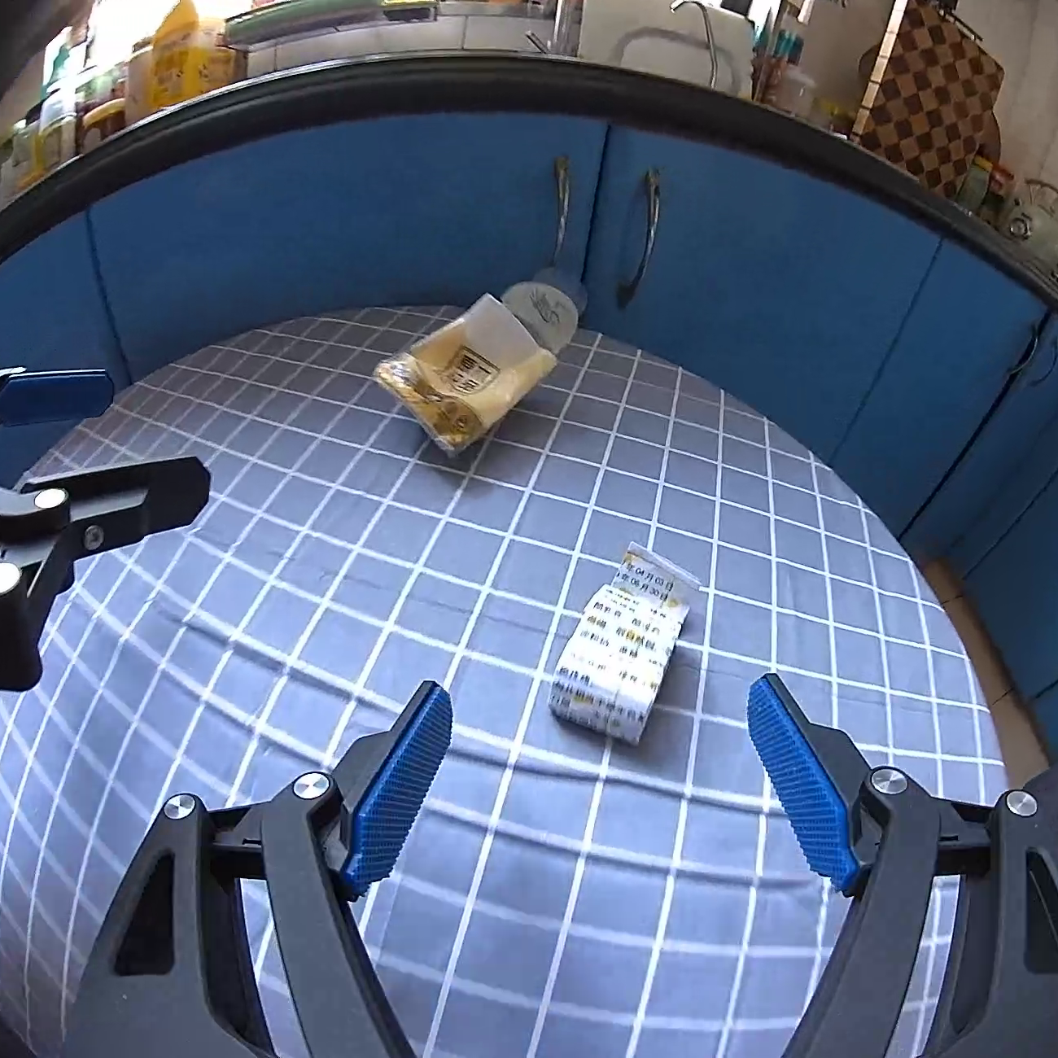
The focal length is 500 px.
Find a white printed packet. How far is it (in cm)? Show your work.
Location: (621, 656)
Opposite edges: (578, 623), (670, 659)
Span in pixels = √((670 - 578)² + (659 - 623)²) = 99 px
Actual span ≈ 3.0 cm
Distance = focal length × actual span / span in pixels = 500 × 3.0 / 99 = 15.2 cm
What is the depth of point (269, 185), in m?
0.198
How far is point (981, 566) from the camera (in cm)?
100.7
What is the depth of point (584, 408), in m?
0.250
